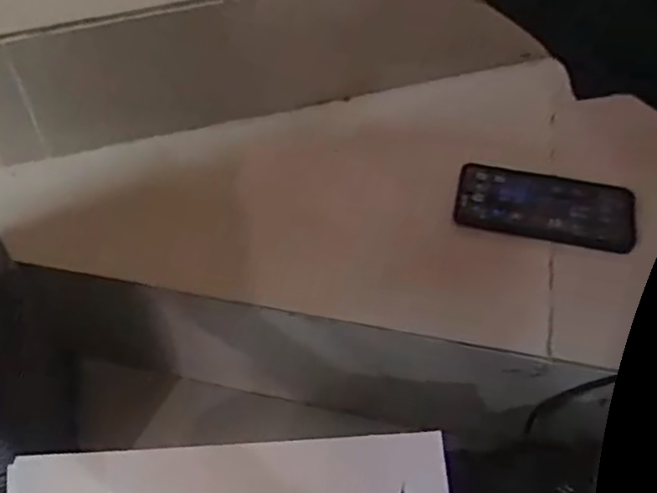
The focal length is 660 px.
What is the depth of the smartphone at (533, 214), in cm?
63.0
